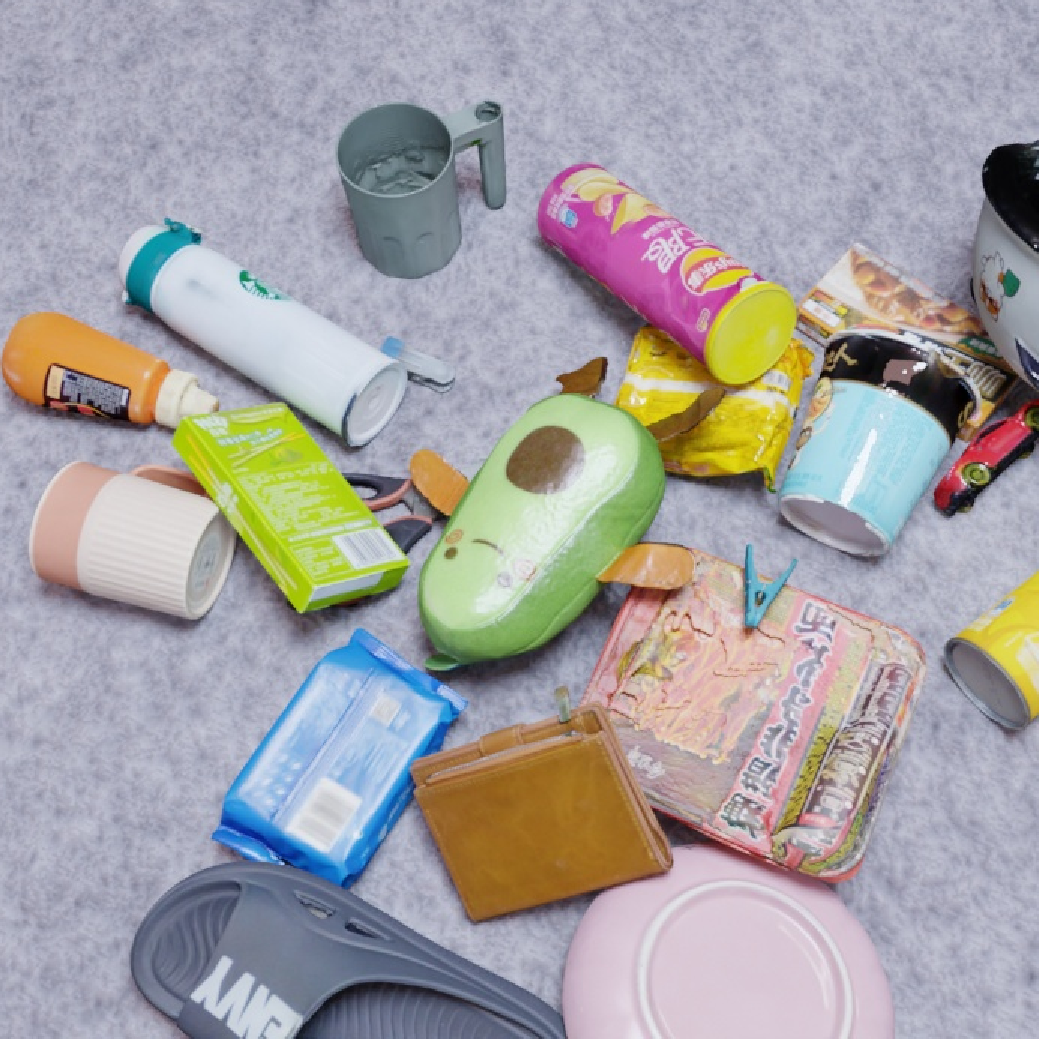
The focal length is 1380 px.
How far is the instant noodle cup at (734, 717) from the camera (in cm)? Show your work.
Edges: (600, 653), (890, 768)
Real size across the view ~ 19.0 cm
Size in pixels = sqrt((890 - 600)**2 + (768 - 653)**2) = 312 px
Distance = focal length * real size / size in pixels = 1380 * 19.0 / 312 = 84.0 cm
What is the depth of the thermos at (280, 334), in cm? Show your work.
Edges: (124, 245), (391, 418)
Real size across the view ~ 22.6 cm
Size in pixels = sqrt((391 - 124)**2 + (418 - 245)**2) = 318 px
Distance = focal length * real size / size in pixels = 1380 * 22.6 / 318 = 98.1 cm
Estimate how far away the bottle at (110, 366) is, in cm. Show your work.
Edges: (13, 325), (217, 410)
Real size across the view ~ 15.5 cm
Size in pixels = sqrt((217 - 13)**2 + (410 - 325)**2) = 221 px
Distance = focal length * real size / size in pixels = 1380 * 15.5 / 221 = 96.8 cm
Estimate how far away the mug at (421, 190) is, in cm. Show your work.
Edges: (411, 104), (411, 279)
Real size across the view ~ 12.7 cm
Size in pixels = 279 - 104 = 175 px
Distance = focal length * real size / size in pixels = 1380 * 12.7 / 175 = 100.1 cm
